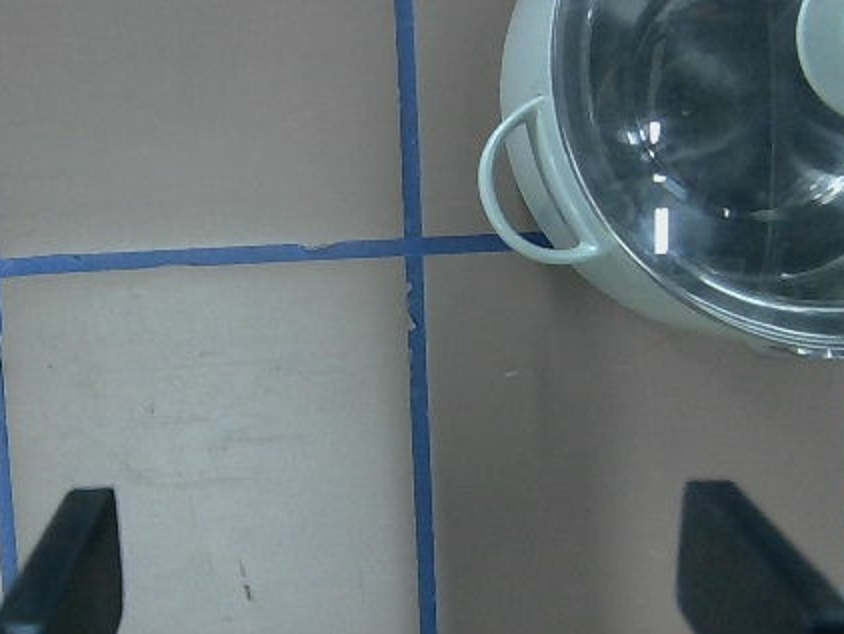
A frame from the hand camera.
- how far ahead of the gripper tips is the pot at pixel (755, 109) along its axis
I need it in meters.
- 0.307m
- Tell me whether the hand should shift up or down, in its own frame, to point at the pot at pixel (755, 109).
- up
